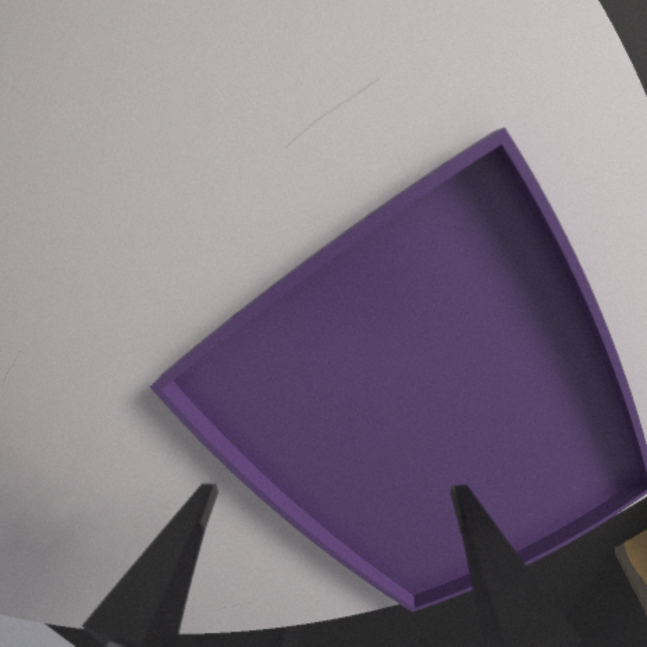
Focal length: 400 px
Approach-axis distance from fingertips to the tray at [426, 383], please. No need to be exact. The tray at [426, 383] lies ahead of the gripper tips, along the gripper axis, by 8 centimetres.
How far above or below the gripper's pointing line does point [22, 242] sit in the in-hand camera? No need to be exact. In the gripper frame, point [22, 242]'s up/down displacement from the approach line is 8 centimetres up.
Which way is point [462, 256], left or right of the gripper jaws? With respect to the fingers, point [462, 256] is located on the right.
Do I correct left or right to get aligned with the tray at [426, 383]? The tray at [426, 383] is positioned to the gripper's right.
